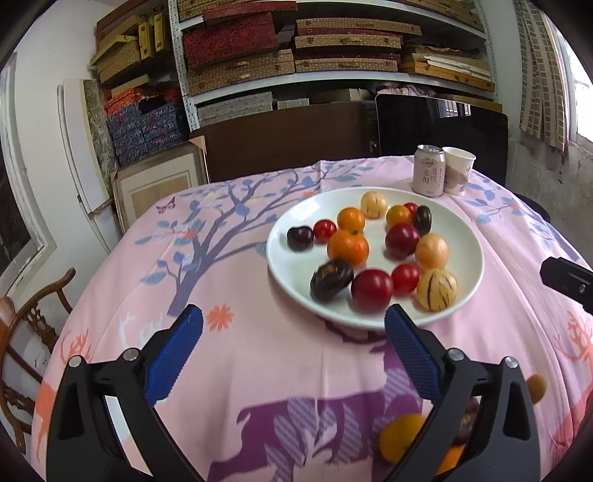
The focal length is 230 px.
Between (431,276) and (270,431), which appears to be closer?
(270,431)

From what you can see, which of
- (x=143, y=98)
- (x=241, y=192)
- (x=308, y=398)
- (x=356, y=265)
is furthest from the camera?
(x=143, y=98)

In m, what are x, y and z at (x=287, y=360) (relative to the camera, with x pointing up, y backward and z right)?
(-0.098, -0.175, -0.005)

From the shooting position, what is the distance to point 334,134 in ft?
3.35

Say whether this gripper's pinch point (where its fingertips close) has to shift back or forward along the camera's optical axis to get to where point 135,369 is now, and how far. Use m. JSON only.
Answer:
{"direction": "back", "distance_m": 0.075}

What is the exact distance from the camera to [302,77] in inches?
34.78

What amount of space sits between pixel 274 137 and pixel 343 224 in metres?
0.91

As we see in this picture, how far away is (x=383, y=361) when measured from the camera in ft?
0.52

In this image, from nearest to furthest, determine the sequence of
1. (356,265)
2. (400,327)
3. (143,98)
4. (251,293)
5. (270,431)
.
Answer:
(400,327)
(270,431)
(356,265)
(251,293)
(143,98)

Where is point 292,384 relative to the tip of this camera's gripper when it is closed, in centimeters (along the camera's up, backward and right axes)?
(-7.6, -2.6, 0.0)

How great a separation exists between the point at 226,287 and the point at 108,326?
0.17 metres

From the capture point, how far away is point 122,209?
106.6 cm

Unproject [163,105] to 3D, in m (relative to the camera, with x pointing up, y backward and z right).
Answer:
(0.838, -1.018, -0.781)

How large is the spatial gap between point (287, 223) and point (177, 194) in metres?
0.41

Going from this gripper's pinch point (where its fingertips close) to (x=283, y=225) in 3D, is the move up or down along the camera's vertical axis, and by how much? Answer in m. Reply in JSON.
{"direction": "up", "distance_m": 0.058}

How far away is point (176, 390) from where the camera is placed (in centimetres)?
15.3

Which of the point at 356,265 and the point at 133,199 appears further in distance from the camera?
the point at 133,199

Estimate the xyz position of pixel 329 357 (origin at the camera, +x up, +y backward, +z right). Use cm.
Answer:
(-9.4, -17.2, 3.0)

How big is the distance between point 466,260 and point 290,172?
42.3 cm

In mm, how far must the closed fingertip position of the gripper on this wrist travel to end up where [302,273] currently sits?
117

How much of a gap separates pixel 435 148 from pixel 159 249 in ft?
1.77

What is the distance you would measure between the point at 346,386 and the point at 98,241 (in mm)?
1431

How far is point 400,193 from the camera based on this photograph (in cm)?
32.5

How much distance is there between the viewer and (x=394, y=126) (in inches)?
35.73

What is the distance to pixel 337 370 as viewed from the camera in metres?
0.16

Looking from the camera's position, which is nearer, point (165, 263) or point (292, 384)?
point (292, 384)

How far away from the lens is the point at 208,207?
0.43m
